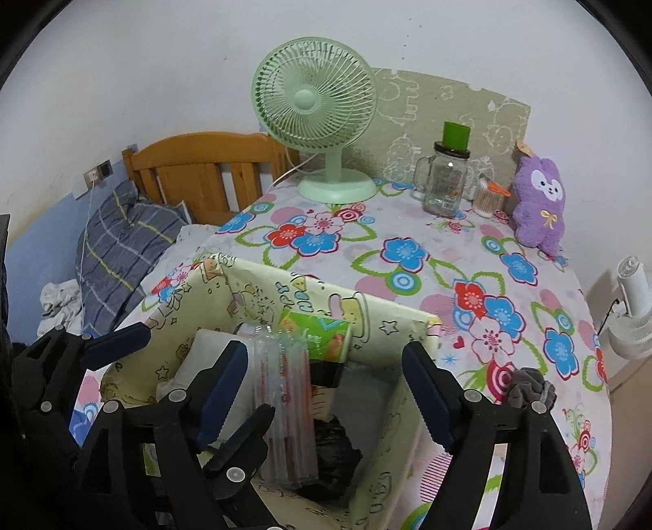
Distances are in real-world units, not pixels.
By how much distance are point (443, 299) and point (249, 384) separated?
9.99 inches

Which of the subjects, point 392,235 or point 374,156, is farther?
point 374,156

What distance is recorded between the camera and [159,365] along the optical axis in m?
0.16

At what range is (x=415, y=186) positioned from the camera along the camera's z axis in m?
0.56

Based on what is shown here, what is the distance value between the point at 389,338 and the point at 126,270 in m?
0.86

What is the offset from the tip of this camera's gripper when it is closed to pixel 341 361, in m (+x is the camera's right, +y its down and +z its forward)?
(0.011, 0.018, 0.032)

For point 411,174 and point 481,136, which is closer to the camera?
point 481,136

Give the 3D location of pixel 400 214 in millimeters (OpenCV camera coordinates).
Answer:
(147, -125, 455)

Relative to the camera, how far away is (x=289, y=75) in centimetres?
29.5

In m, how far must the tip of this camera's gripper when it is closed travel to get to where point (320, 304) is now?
0.06

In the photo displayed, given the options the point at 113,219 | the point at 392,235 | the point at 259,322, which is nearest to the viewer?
the point at 259,322

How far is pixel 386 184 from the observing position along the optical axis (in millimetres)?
561

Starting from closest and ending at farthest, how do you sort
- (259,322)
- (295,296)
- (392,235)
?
(295,296) → (259,322) → (392,235)

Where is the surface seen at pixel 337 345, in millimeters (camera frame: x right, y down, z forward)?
(9, 44, 164)

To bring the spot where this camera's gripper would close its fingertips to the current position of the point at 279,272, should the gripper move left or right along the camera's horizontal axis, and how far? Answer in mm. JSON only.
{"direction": "left", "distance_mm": 35}

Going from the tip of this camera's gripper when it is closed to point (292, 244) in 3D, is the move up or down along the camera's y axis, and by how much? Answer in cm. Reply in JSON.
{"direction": "up", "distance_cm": 9.0}

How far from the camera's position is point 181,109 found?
62.7 centimetres

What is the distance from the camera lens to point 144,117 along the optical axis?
2.249 feet

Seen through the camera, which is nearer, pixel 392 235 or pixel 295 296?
pixel 295 296

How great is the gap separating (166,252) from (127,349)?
2.286 feet

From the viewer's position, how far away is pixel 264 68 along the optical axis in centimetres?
30.0

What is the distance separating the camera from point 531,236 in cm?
36.7

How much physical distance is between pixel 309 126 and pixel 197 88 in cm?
56.8

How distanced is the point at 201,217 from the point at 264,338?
916mm

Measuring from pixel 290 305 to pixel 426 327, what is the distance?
0.11 meters

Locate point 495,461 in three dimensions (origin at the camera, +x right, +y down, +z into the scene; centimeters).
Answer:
(16.0, 17.0, 14.5)

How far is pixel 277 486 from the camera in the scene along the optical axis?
0.11 meters
